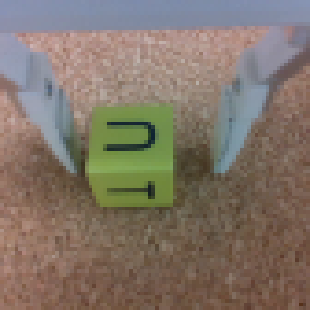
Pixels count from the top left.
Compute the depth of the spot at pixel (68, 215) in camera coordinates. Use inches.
Approximately 7.2 inches.
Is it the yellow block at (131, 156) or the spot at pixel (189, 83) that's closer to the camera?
Going with the yellow block at (131, 156).
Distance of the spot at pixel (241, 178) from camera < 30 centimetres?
yes
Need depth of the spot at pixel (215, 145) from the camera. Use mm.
190 millimetres or so.
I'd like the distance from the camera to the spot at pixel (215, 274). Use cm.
That's 17.0 centimetres.
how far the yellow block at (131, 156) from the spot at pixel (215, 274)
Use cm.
The distance is about 6.4 centimetres.
